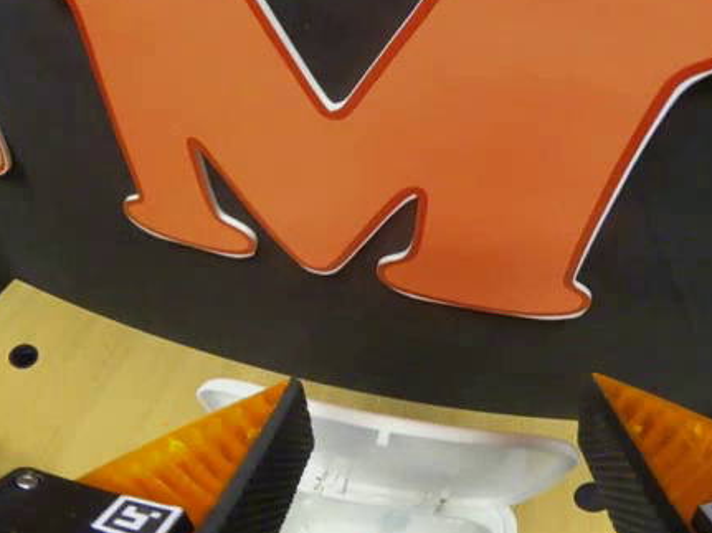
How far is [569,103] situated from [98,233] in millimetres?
427

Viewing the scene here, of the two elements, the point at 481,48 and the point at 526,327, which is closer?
the point at 481,48

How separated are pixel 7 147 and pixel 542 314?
464 mm

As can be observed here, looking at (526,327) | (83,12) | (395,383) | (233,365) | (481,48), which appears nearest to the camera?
(481,48)

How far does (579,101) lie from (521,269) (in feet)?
0.459

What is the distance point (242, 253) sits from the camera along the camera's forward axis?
0.383 meters

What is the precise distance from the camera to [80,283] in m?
0.637

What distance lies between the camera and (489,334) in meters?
0.411

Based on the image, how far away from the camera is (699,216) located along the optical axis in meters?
0.246

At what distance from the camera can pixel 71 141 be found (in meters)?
0.340

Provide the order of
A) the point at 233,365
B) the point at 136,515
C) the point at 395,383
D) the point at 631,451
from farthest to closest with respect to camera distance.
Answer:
the point at 233,365, the point at 395,383, the point at 631,451, the point at 136,515

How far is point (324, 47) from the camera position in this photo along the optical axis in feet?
0.709

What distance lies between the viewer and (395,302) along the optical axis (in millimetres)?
395

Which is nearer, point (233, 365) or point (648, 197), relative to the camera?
point (648, 197)

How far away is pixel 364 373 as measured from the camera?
1.924ft

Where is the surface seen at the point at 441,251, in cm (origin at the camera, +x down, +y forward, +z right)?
(-1.0, 31.7, 5.2)

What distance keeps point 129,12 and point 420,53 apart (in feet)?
0.498

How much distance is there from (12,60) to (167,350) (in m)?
0.543

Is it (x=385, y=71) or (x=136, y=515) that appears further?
(x=385, y=71)

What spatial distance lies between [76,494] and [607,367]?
1.466ft

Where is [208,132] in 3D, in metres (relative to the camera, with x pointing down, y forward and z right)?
(-0.081, 0.279, -0.084)

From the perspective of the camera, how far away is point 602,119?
0.206 metres

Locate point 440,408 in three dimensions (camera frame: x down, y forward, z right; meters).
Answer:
(0.213, 0.665, 0.102)
